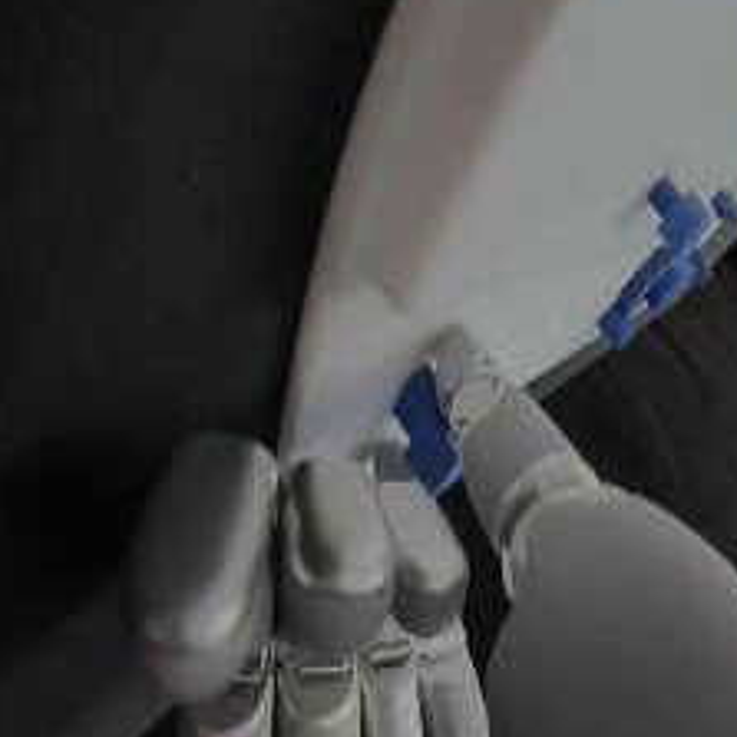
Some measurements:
What's the distance to the surface at (659, 431) from the camera position? (in cm) Answer: 91.4 cm.
At what distance from the camera does the surface at (689, 345) appear? (in cm) Answer: 125.2 cm.
The surface at (295, 404) or the surface at (689, 451), which one's closer? Answer: The surface at (295, 404).
